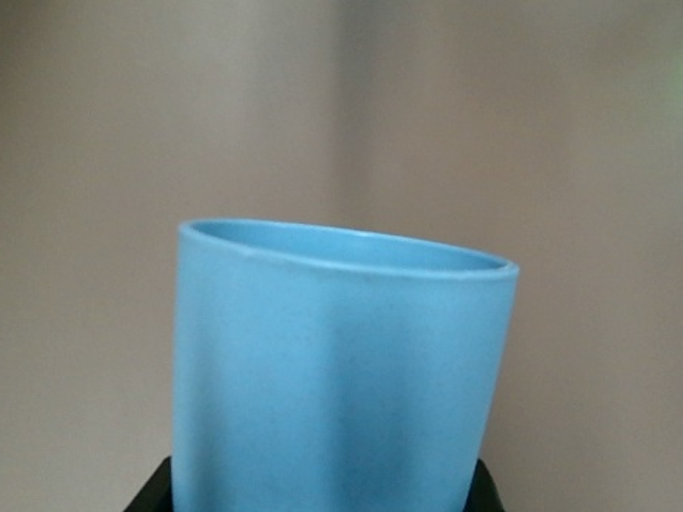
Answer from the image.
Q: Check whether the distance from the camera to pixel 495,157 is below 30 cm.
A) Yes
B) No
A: B
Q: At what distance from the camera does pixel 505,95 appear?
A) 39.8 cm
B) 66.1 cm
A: B
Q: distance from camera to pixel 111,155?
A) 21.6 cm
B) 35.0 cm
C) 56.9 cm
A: C
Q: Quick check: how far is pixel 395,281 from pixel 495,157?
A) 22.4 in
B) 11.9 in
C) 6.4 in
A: A
